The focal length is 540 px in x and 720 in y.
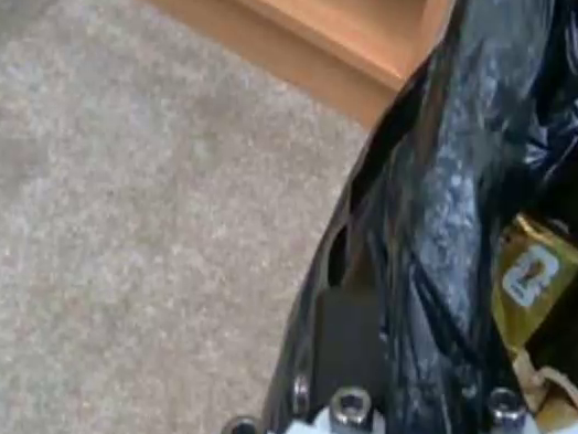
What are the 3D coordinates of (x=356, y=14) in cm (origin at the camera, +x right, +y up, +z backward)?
(7.1, 15.5, -56.7)

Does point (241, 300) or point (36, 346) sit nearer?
point (36, 346)

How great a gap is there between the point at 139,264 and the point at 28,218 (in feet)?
0.309

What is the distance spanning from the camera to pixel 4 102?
525 mm

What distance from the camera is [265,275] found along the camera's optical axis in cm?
46.8

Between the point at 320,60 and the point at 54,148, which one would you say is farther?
the point at 320,60

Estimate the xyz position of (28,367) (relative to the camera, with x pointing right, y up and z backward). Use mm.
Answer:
(-183, -80, -395)

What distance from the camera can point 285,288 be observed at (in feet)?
1.515

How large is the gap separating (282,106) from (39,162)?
0.766 ft

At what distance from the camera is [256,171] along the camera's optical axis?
52.8 cm

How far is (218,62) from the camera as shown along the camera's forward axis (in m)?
0.603

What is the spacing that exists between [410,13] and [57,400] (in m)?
0.437

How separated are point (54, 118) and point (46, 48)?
0.079 metres

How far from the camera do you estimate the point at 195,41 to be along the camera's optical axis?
614 mm

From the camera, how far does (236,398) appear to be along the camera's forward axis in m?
0.405

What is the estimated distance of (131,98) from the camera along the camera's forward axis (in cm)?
55.4

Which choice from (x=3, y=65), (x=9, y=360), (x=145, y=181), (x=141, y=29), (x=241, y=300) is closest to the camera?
(x=9, y=360)
